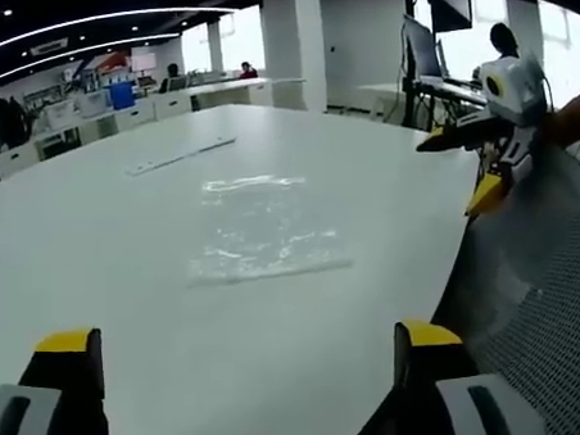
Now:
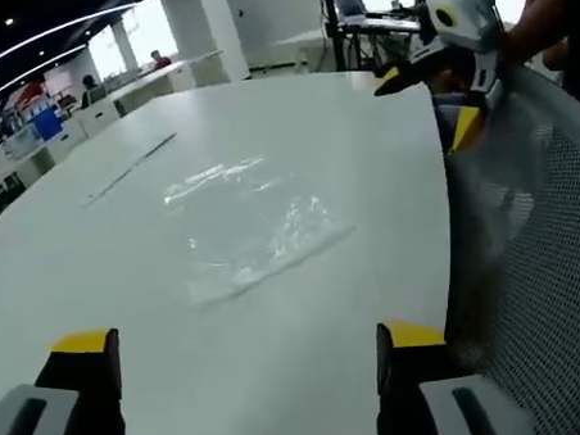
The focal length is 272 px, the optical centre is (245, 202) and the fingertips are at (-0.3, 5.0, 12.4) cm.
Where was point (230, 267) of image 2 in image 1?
[235, 259]
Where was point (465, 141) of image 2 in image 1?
[481, 205]
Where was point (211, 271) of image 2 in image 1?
[216, 257]
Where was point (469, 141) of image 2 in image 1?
[486, 207]
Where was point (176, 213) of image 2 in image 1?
[209, 204]
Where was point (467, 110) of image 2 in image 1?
[491, 178]
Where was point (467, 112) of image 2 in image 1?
[490, 179]
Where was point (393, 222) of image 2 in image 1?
[394, 266]
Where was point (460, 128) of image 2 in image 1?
[478, 192]
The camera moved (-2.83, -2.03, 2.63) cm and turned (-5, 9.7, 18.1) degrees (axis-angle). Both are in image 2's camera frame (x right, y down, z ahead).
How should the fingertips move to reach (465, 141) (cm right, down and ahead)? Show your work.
Same point in image 1: (481, 205)
Lens distortion: significant, but it mostly cancels in the depth
Without the rotation = (481, 205) rotated by (5, -9.7, -18.1) degrees = (400, 123)
Disparity in x = 400 - 465 = -65 px
Pixels from centre = 400 - 245 = 155 px
Depth = (focal length * move right - pixels from centre * move ahead) / disparity = (272 * (-2.83) - 155 * 2.63) / (-65) = (-769.76 - 407.65) / (-65) = -1177.41 / (-65) = 18.1 cm
Right of the camera: about 19.9 cm
Down from the camera: about -5.5 cm
Offset = (right, down, depth) - fingertips = (19.9, -5.5, 18.1) - (-0.3, 5.0, 12.4) = (20.2, -10.5, 5.7) cm
Between the fingers? no
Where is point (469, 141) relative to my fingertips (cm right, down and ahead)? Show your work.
Same point in image 1: (486, 207)
Lens distortion: significant, but it mostly cancels in the depth
Without the rotation = (486, 207) rotated by (5, -9.7, -18.1) degrees = (405, 124)
Disparity in x = 405 - 469 = -64 px
Pixels from centre = 405 - 245 = 160 px
Depth = (focal length * move right - pixels from centre * move ahead) / disparity = (272 * (-2.83) - 160 * 2.63) / (-64) = (-769.76 - 420.8) / (-64) = -1190.56 / (-64) = 18.6 cm
Right of the camera: about 21.0 cm
Down from the camera: about -5.7 cm
Offset = (right, down, depth) - fingertips = (21.0, -5.7, 18.6) - (-0.3, 5.0, 12.4) = (21.3, -10.7, 6.2) cm
Between the fingers? no
